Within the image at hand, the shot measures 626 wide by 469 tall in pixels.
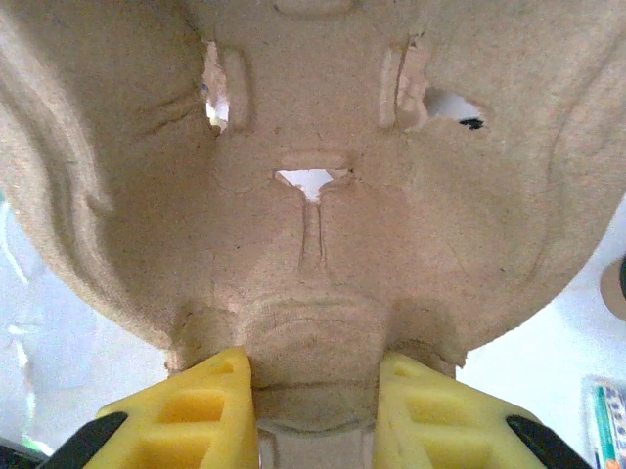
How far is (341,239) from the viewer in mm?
92

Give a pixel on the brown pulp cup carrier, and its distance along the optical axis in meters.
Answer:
(313, 147), 0.105 meters

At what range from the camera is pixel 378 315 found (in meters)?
0.08

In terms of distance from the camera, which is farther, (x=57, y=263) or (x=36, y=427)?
(x=36, y=427)

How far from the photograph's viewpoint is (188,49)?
83mm

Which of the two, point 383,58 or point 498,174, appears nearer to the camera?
point 498,174

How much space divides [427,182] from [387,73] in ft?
0.10

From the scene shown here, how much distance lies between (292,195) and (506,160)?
0.05 m

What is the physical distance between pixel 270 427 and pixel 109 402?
1.692 ft

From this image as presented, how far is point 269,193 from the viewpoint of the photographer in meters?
0.10

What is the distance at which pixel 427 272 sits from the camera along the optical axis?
0.287 ft

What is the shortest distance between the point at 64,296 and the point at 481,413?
0.63 meters

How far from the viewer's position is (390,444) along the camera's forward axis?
61 mm

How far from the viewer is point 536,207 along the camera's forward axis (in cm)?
6.8

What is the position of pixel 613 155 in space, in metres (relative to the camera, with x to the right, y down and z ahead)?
(0.048, -0.012, 0.060)

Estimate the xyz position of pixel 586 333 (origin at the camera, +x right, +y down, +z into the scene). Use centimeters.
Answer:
(26.7, 9.6, 36.9)

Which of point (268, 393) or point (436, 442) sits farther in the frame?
point (268, 393)

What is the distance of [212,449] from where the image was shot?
55mm
